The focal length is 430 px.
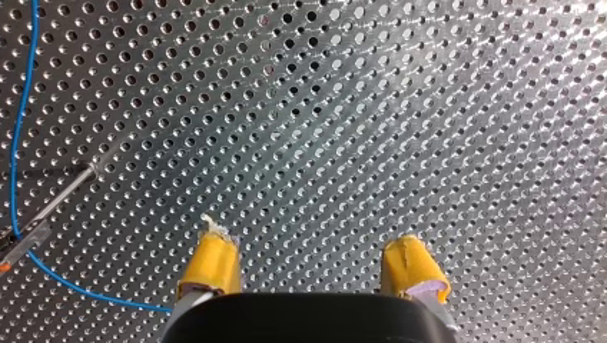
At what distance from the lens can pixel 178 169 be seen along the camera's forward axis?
41.3 cm

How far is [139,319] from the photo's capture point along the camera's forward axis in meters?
0.492

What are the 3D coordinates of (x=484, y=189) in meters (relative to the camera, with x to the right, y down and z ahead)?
(0.177, 0.006, 0.427)

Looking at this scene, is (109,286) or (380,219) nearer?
(380,219)

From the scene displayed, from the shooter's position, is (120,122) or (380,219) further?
(380,219)

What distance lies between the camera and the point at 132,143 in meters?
0.401

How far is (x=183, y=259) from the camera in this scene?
461 mm

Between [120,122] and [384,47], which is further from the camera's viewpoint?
[120,122]

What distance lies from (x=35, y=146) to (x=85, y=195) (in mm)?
62

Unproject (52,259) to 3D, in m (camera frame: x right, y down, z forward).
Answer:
(-0.266, 0.080, 0.455)

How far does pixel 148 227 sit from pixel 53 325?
18.2 centimetres

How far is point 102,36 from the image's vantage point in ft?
1.182

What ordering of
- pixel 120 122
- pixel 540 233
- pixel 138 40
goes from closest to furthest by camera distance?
pixel 138 40 < pixel 120 122 < pixel 540 233

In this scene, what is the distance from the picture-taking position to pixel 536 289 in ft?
1.583

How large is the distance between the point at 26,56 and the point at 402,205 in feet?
1.201

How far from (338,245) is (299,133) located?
0.129 meters

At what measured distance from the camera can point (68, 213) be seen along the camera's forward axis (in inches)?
17.00

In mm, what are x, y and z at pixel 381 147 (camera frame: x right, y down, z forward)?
(73, -34, 410)

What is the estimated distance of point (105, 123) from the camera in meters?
0.392

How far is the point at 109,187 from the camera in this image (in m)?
0.421

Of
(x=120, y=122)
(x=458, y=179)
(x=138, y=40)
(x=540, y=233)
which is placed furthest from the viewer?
(x=540, y=233)

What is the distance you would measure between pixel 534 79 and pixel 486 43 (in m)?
0.057

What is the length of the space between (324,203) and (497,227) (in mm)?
182
